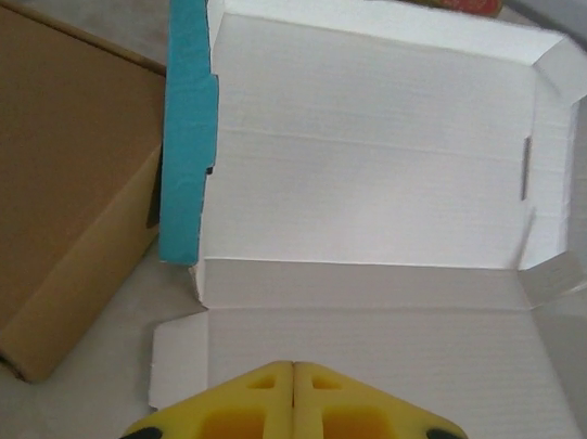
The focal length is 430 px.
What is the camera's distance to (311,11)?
22.1cm

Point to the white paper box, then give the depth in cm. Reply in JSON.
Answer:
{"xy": [383, 162], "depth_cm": 24.3}

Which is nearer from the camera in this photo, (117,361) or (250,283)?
(117,361)

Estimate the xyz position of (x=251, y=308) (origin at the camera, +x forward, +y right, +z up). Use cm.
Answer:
(21.4, -2.1, -4.5)

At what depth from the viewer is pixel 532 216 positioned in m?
0.268

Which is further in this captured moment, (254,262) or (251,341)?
(254,262)

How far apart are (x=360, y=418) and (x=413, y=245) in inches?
7.53

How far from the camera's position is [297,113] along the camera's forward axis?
23.1cm

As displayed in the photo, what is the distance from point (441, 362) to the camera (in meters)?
0.222

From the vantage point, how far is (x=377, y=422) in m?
0.070

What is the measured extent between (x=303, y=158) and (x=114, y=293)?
0.118 meters

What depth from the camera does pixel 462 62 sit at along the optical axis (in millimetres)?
252

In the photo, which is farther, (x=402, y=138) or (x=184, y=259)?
(x=402, y=138)

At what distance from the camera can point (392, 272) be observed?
247 millimetres

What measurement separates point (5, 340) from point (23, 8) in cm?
17.9

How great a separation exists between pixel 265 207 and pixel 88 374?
11.5 cm

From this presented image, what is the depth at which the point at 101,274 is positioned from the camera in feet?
0.600

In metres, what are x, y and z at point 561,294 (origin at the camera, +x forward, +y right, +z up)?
(0.247, 0.156, -0.044)
